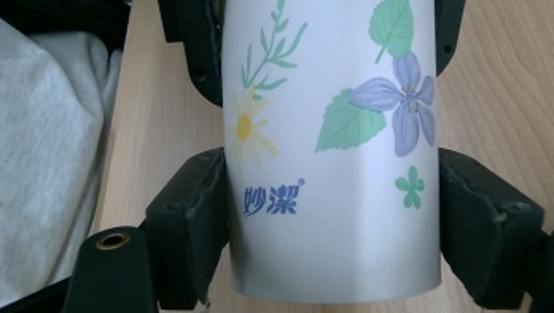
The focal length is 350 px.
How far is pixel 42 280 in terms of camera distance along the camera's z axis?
0.163 m

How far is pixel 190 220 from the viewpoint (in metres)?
0.065

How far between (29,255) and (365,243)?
0.524 ft

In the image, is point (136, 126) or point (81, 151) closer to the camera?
point (81, 151)

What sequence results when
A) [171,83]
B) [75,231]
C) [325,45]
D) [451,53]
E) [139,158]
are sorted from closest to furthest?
1. [325,45]
2. [451,53]
3. [75,231]
4. [139,158]
5. [171,83]

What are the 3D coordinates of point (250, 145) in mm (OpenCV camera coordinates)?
(-5, -2, 74)

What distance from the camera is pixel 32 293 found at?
15.6 cm

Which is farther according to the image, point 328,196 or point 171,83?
point 171,83

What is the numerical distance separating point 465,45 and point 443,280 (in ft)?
0.481

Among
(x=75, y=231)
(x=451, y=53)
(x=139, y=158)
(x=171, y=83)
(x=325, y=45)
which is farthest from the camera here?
(x=171, y=83)

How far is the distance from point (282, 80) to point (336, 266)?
0.038 m

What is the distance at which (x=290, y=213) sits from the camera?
0.229ft

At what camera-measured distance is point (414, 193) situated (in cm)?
7.0

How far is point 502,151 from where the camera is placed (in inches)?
7.10

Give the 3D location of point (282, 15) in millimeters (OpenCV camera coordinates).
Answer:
(1, -28, 67)

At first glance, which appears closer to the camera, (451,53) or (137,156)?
(451,53)

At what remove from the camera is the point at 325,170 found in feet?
0.221

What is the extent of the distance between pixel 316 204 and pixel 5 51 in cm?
23.5

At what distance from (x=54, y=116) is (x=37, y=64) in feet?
0.127

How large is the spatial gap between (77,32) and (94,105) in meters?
0.088

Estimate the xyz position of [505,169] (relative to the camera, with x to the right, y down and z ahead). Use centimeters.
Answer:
(12.2, 0.7, 17.6)

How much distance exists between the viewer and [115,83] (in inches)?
9.57

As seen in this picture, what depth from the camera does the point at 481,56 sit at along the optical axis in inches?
8.15
